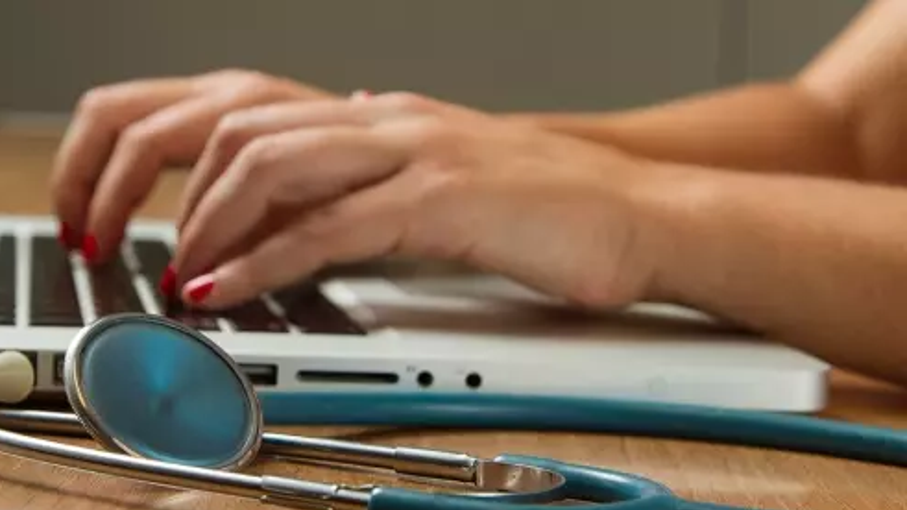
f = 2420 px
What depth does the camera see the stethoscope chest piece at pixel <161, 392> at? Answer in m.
Approximately 0.515m.
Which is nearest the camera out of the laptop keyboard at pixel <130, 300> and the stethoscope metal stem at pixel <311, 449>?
The stethoscope metal stem is closest.
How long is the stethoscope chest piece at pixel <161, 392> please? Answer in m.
Around 0.045m, longest side.
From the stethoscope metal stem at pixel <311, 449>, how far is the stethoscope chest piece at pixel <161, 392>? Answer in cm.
~3.5cm
